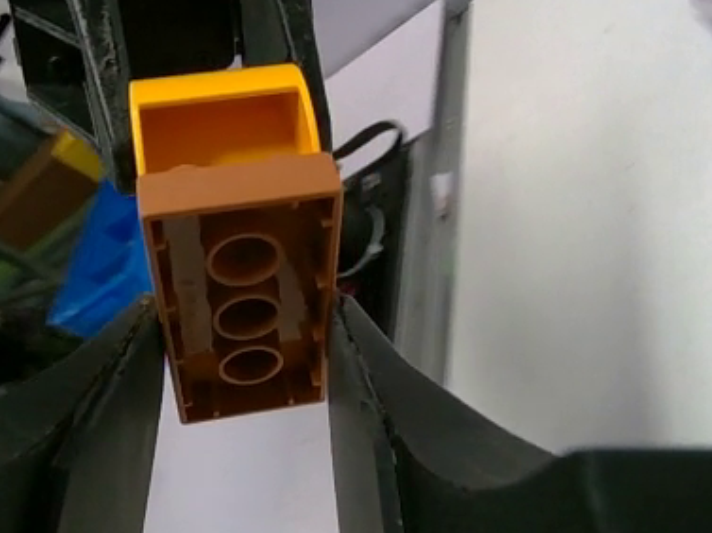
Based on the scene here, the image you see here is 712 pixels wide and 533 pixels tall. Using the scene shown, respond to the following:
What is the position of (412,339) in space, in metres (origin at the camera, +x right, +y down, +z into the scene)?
(0.041, 0.053, 0.558)

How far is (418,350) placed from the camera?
0.549 m

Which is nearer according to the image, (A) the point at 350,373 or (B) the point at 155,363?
(A) the point at 350,373

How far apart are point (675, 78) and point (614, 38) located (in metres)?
0.077

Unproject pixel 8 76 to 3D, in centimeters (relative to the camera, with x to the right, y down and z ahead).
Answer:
(-25.2, -13.7, 50.7)

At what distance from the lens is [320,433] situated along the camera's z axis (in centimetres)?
56.5

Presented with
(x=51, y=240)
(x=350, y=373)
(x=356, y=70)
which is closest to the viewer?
(x=350, y=373)

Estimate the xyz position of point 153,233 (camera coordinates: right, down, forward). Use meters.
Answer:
(-0.032, -0.005, 0.116)

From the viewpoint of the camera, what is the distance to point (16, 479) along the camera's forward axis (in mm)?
62

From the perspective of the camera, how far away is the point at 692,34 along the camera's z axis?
19.33 inches

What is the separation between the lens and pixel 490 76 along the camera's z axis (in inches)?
25.19

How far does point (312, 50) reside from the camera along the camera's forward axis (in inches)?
6.19

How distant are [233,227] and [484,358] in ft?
1.276

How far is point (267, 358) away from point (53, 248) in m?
4.311

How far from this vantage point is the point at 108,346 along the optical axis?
10.9 centimetres

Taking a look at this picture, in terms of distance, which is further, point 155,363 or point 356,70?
point 356,70

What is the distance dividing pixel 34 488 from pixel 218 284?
6.7 cm

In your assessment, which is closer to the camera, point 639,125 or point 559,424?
point 559,424

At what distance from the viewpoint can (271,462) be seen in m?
0.593

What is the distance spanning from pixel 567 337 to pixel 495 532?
16.55 inches

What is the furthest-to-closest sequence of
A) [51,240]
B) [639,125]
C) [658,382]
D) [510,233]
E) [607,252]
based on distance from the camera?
1. [51,240]
2. [510,233]
3. [639,125]
4. [607,252]
5. [658,382]

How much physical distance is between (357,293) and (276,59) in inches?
17.65

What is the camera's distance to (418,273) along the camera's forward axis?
0.589 meters
